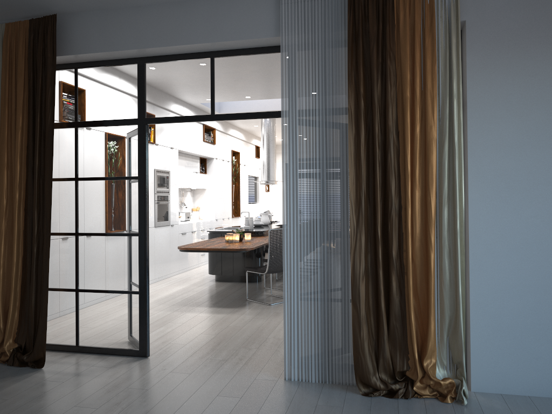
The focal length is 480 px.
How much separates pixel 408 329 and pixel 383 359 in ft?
0.92

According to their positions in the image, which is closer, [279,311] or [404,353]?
[404,353]

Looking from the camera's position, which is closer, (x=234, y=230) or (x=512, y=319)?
(x=512, y=319)

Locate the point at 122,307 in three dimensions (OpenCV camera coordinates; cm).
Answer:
(-140, 103, 435)

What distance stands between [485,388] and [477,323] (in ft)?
1.52

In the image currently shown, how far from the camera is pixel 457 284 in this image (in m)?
3.36

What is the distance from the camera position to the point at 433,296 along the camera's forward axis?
337 cm

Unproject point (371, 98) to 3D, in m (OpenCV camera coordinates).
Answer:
(0.71, -0.71, 3.54)

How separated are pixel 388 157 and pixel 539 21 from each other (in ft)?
4.65

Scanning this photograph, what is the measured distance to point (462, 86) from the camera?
3.69 m

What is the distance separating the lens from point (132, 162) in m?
4.34

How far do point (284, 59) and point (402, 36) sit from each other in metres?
0.91

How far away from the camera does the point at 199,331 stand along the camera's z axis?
5109 mm

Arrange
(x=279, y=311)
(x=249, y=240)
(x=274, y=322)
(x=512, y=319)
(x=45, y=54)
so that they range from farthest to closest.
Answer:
1. (x=249, y=240)
2. (x=279, y=311)
3. (x=274, y=322)
4. (x=45, y=54)
5. (x=512, y=319)

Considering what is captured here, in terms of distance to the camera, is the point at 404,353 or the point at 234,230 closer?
the point at 404,353

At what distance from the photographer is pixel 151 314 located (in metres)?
5.91

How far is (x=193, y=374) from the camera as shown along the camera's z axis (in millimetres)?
3859

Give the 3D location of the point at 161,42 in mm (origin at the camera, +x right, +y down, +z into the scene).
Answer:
(-965, -1288, 4044)

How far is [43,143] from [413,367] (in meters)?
3.55

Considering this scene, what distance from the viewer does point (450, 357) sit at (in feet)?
11.3

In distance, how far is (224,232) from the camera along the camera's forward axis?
26.5ft

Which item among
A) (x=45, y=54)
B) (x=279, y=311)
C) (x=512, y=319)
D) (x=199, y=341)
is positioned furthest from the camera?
(x=279, y=311)

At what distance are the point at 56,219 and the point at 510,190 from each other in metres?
3.91
